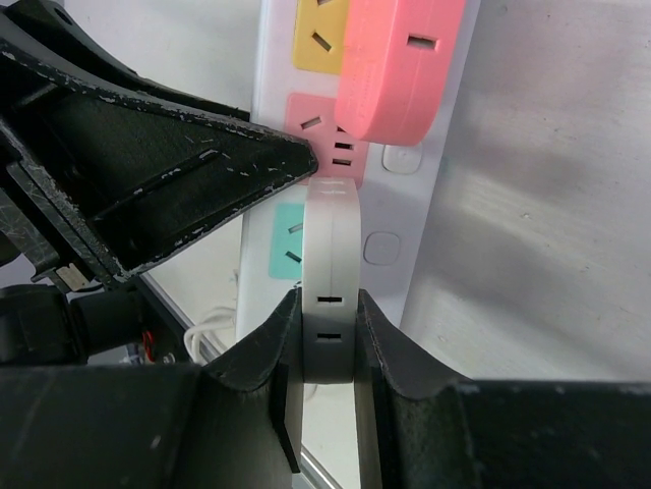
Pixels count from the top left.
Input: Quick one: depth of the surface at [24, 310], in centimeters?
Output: 35.3 centimeters
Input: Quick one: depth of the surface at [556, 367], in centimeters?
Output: 16.1 centimeters
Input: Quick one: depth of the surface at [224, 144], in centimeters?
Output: 13.9 centimeters
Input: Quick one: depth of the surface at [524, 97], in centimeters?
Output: 15.2 centimeters
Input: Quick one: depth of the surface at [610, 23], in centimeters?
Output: 13.0 centimeters
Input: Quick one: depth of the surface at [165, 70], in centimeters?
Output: 33.2 centimeters
